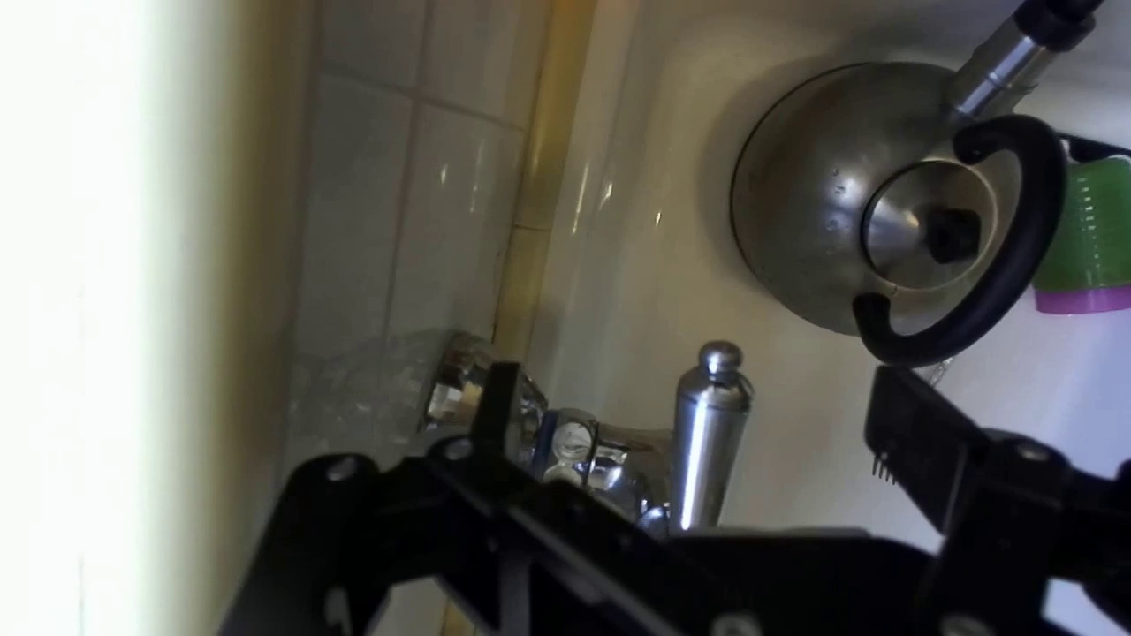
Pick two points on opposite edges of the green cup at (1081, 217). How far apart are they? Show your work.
Real size ~ 10.3 cm
Edges: (1081, 163), (1081, 313)
Size in the image = 313 - 163 = 150 px
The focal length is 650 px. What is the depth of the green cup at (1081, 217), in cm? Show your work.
Depth = focal length * real size / size in the image = 650 * 10.3 / 150 = 44.6 cm
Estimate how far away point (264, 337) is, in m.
0.102
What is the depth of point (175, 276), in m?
0.088
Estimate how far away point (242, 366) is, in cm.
9.9
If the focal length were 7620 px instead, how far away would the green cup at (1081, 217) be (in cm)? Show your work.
Depth = focal length * real size / size in the image = 7620 * 10.3 / 150 = 523.2 cm
